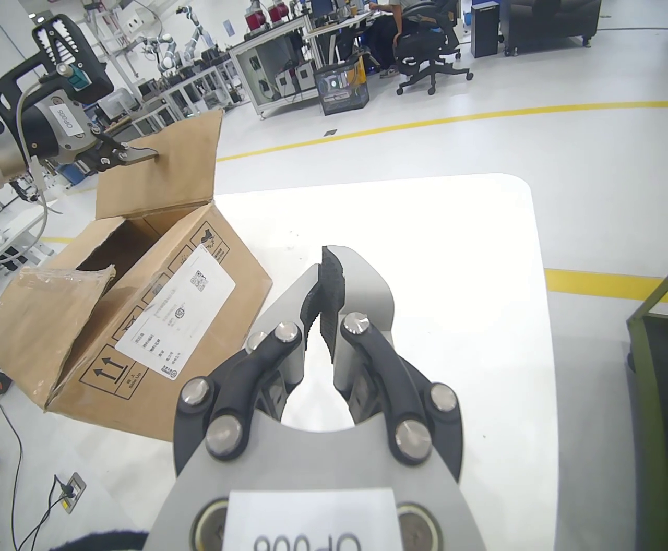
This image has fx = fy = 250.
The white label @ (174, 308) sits 24.4 centimetres from the camera.
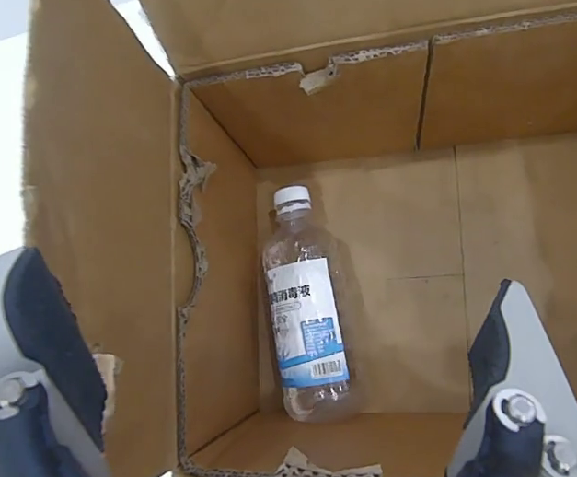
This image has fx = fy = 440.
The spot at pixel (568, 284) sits 34.5 centimetres from the camera.
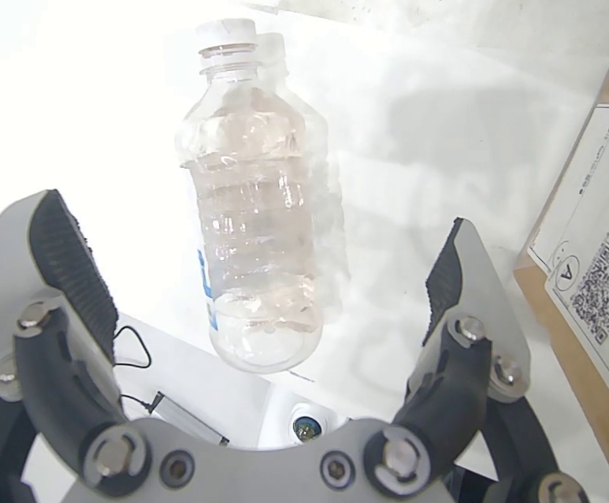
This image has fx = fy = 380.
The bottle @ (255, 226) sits 17.7 centimetres from the camera.
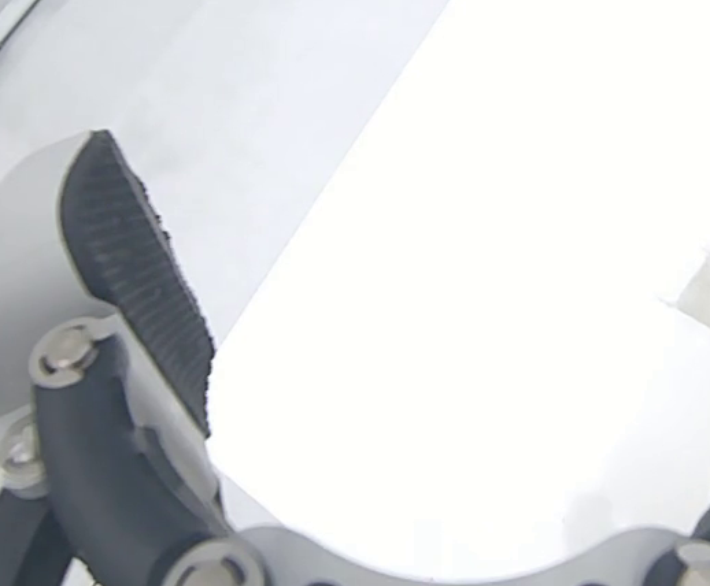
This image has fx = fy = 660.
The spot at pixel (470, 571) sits 43.5 centimetres from the camera.
